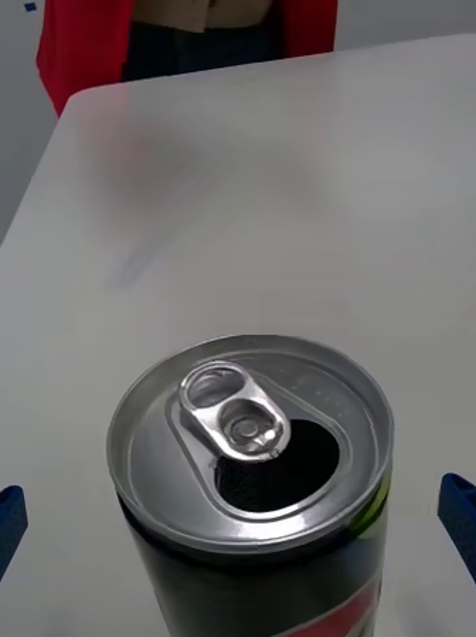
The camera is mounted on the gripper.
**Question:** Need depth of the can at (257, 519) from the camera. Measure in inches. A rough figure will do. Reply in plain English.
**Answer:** The camera sees the can at (257, 519) at a depth of 3 inches.

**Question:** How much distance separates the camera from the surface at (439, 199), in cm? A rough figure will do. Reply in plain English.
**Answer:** The surface at (439, 199) sits 40 centimetres from the camera.

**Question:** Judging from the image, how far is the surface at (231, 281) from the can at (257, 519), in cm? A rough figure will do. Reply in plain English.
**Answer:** distance from the surface at (231, 281) to the can at (257, 519) is roughly 26 centimetres

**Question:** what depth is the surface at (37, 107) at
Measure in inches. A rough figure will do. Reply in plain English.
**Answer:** Looking through the camera, the surface at (37, 107) is about 58 inches away.

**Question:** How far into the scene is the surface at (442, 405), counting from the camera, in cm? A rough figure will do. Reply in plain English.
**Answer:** The surface at (442, 405) appears at a camera distance of 24 centimetres.

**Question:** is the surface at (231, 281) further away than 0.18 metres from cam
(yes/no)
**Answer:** yes

